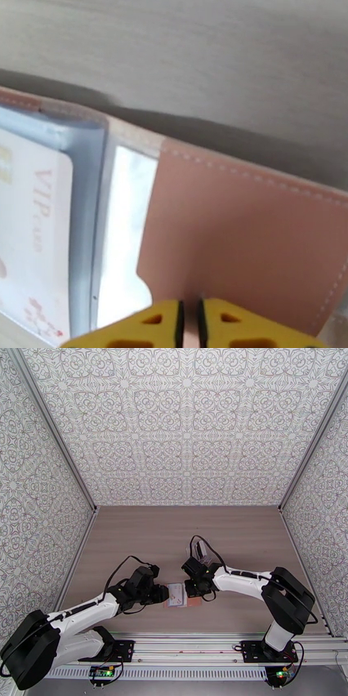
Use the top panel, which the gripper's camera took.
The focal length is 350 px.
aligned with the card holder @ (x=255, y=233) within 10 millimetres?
No.
